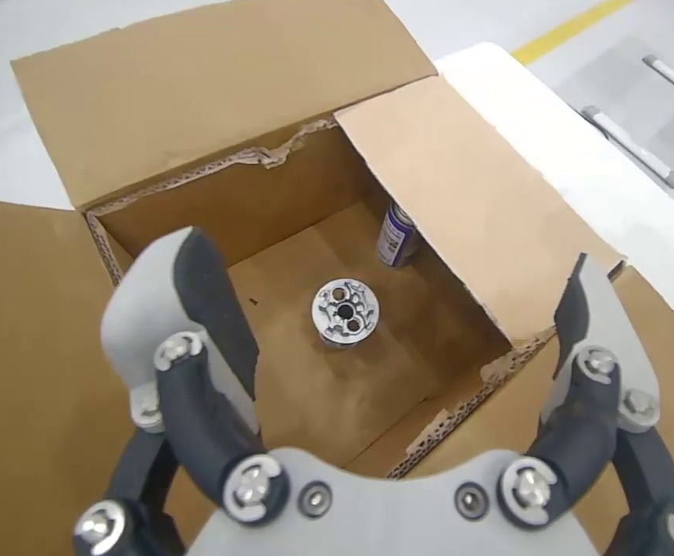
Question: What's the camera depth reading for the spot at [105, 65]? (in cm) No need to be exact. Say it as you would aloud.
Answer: Twenty-seven centimetres.

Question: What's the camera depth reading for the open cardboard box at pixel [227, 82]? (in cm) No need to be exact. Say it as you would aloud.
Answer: Twenty-eight centimetres.

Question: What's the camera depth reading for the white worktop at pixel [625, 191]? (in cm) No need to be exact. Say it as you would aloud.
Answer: Forty-eight centimetres.

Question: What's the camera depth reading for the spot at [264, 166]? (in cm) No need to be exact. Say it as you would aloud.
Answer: Twenty-nine centimetres.

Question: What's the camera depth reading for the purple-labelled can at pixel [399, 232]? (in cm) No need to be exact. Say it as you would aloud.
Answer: Thirty-four centimetres.

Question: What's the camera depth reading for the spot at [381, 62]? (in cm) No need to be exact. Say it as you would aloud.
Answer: Thirty-one centimetres.

